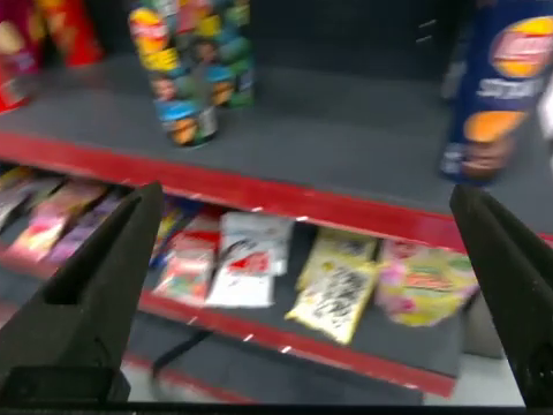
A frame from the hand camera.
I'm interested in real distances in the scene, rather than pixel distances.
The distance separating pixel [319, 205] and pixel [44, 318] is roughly 38.7 centimeters.
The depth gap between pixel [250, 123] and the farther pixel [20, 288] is 76.1 centimeters.
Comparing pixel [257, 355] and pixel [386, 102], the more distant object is pixel [257, 355].
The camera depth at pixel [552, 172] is 43.4 centimeters.
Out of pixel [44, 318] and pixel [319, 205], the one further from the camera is pixel [319, 205].
